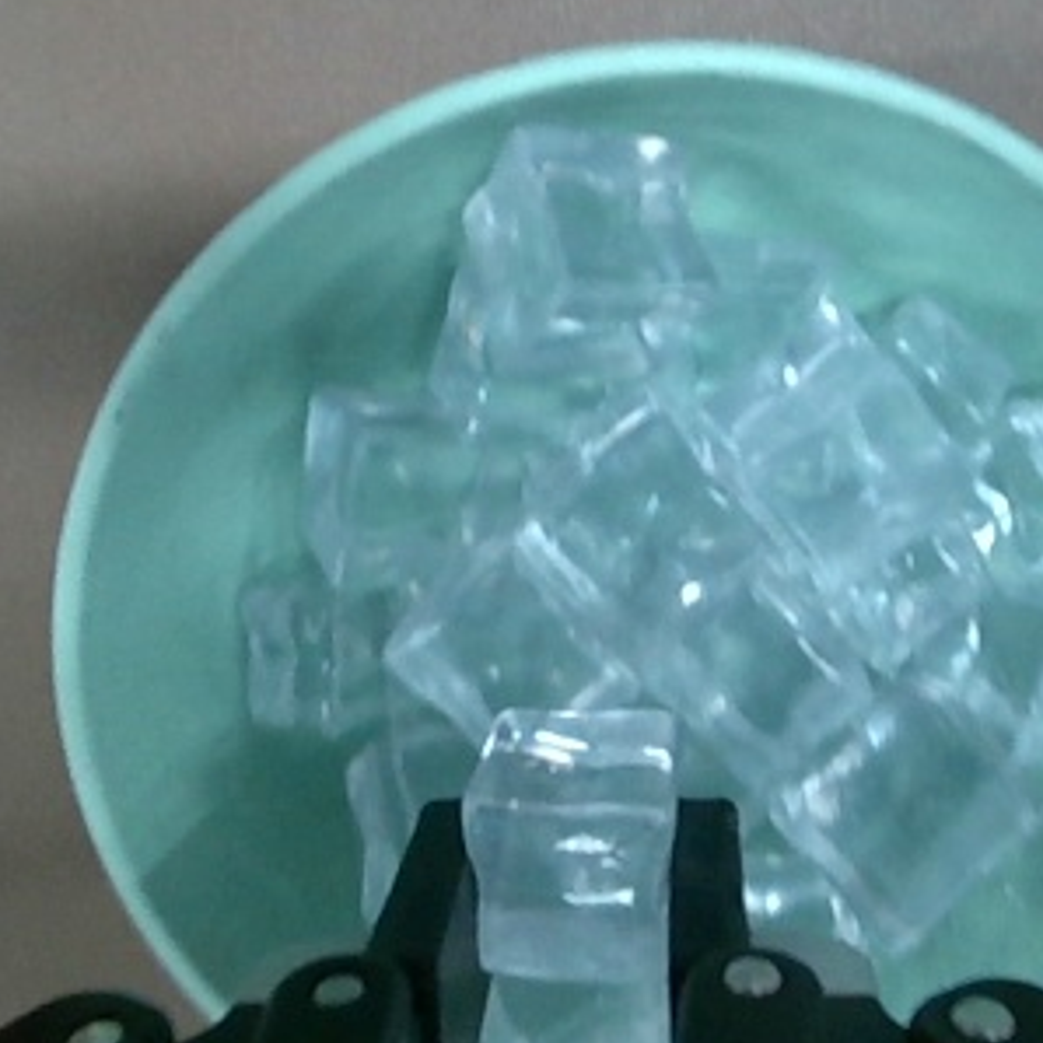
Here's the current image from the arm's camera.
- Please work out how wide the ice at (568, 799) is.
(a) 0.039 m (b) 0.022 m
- (b) 0.022 m
